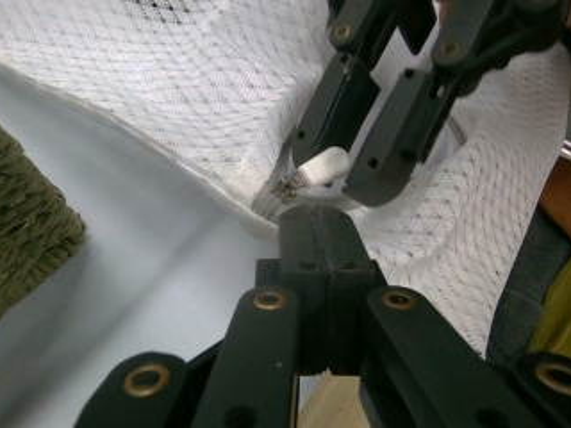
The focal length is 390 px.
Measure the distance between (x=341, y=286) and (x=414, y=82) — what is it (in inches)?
2.83

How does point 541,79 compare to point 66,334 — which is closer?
point 66,334

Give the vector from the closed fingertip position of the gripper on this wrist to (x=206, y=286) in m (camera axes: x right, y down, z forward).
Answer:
(-0.036, 0.019, 0.030)

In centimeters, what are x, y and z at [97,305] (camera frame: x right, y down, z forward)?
(-6.6, 3.2, 13.4)

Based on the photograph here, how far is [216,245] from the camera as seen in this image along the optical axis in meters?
0.151

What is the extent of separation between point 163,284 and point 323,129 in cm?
8.0

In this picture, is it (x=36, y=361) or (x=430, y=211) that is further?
(x=430, y=211)

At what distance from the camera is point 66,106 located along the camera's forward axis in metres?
0.167

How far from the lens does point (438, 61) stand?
0.380ft

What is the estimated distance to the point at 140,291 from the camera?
139mm

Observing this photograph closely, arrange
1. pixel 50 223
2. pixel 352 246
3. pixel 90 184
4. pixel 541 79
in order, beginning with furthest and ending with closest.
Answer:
1. pixel 541 79
2. pixel 90 184
3. pixel 50 223
4. pixel 352 246

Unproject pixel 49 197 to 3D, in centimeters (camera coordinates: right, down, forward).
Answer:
(-6.9, -0.5, 11.1)

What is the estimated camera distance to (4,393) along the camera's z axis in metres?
0.117

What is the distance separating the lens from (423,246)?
152 mm

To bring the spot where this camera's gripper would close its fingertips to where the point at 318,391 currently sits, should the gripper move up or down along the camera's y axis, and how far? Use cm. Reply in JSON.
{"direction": "down", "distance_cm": 5.5}

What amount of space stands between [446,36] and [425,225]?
0.072 metres

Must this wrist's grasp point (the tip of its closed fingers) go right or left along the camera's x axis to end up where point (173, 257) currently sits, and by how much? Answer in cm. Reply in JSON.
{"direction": "left", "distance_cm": 4.9}

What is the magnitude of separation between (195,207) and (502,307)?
0.655ft

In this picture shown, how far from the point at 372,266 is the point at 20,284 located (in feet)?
0.376

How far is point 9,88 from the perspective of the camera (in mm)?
171

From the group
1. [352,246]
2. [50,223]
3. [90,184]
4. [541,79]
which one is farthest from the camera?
[541,79]

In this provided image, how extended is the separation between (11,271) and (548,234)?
0.310 m

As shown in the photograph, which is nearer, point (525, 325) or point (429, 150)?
point (429, 150)

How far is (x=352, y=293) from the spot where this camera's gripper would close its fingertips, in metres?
0.039

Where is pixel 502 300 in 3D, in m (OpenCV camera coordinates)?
(0.134, 0.054, 0.242)

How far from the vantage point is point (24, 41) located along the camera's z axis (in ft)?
0.553

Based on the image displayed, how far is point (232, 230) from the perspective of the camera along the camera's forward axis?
15.4 centimetres
